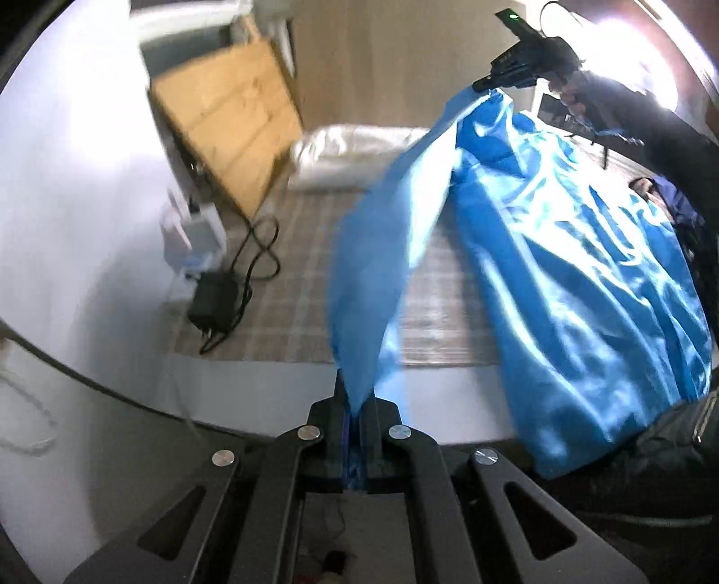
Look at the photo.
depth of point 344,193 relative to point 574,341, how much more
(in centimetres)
18.5 cm.
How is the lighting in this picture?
Uneven, with a bright glare at the upper right
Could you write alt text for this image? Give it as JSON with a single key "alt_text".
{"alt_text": "A black gripper and a hand-held device hold up a shiny blue cloth over a checked surface"}
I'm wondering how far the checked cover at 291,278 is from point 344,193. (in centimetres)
I'd say 18.2 cm.
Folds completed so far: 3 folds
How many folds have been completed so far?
3 folds have been completed so far.
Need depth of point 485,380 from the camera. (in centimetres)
Looks like 22.9 cm.
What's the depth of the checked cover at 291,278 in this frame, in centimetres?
It's about 32.2 cm away.
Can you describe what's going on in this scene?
A black gripper in the foreground holds one end of a shiny blue cloth, while a dark-sleeved arm at the upper right holds a black device at another part of it. Behind the cloth is a checked surface with a black power adapter and cable, a wooden board and a shiny pale bundle.
